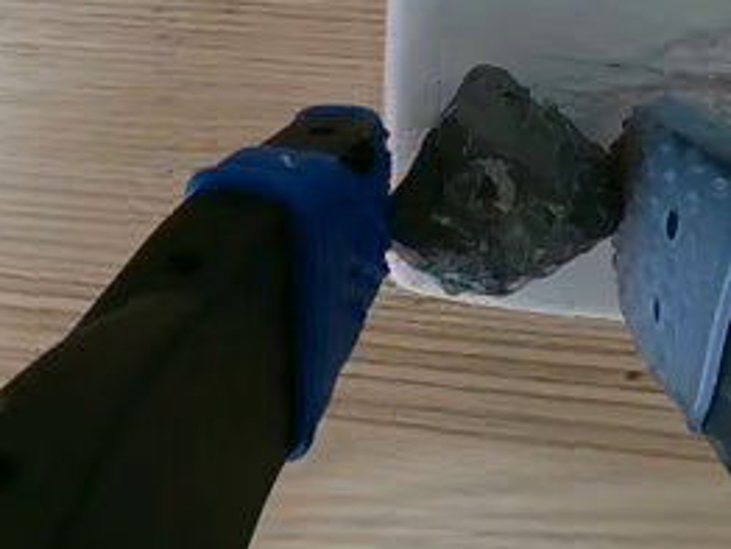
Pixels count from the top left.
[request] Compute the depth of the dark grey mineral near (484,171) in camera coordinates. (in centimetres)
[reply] Estimated at 13 centimetres.
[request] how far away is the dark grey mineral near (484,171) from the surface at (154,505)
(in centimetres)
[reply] Roughly 6 centimetres in a straight line.
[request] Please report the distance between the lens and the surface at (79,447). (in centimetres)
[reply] It's about 8 centimetres away.
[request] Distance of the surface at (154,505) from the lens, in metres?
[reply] That's 0.09 metres.
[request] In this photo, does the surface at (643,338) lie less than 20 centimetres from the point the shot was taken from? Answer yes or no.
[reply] yes
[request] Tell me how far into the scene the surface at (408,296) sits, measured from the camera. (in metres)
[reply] About 0.15 metres from the camera.
